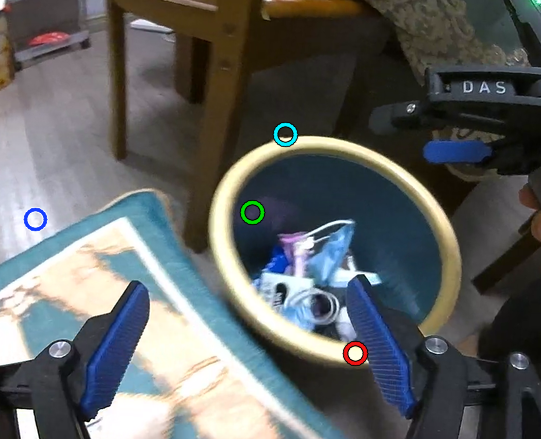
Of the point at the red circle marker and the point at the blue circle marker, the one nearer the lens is the point at the red circle marker.
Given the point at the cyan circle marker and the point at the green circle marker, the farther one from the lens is the point at the cyan circle marker.
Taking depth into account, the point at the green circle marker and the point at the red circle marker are 8.3 inches apart.
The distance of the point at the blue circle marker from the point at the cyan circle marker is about 24.9 inches.
